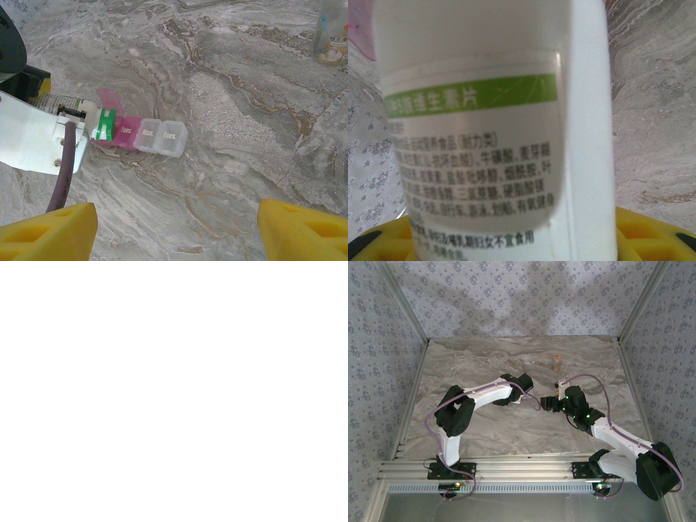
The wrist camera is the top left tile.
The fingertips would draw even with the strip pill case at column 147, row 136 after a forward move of 15.4 cm.
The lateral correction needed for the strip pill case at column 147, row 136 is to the left.
